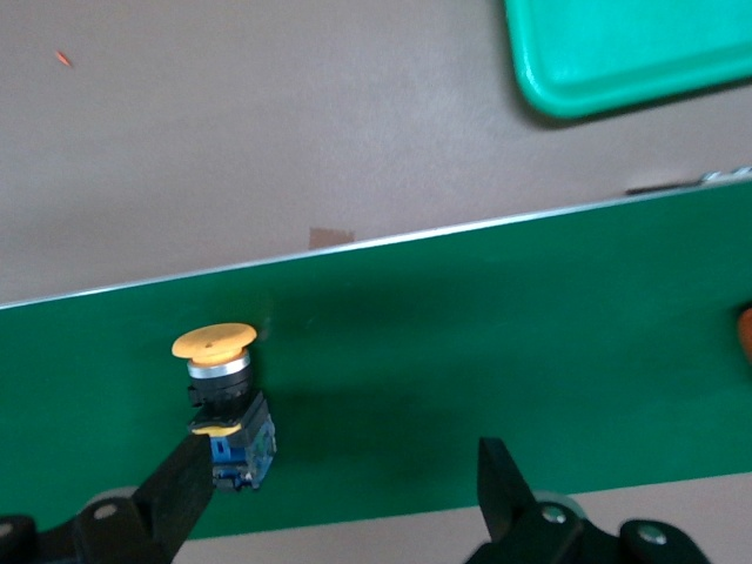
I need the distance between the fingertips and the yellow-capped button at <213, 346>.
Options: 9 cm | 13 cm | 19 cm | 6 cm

9 cm

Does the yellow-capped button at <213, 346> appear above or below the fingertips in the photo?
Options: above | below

above

